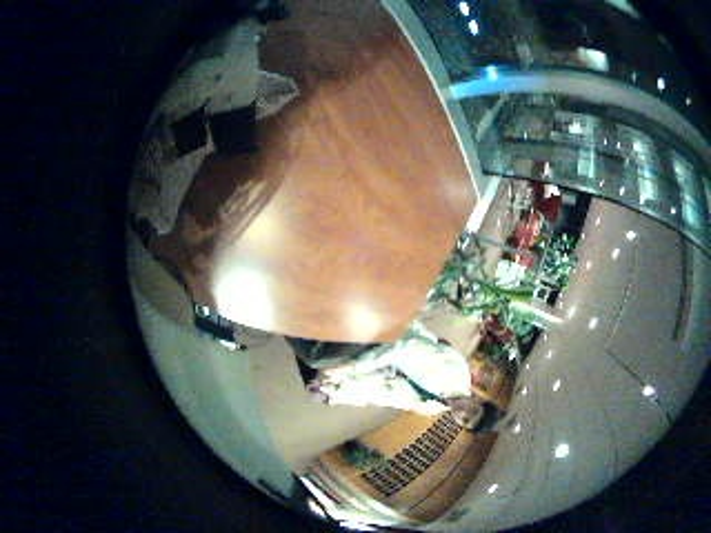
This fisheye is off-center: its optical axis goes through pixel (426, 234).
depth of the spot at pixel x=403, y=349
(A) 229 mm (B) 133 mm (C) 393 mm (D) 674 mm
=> D
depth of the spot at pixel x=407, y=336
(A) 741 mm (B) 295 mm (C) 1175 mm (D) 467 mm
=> A
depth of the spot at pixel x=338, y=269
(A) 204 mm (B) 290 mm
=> B
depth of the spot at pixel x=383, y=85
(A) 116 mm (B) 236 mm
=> B
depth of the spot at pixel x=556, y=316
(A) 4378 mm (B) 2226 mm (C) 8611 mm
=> A
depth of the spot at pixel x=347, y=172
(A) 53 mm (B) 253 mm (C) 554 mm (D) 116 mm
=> B
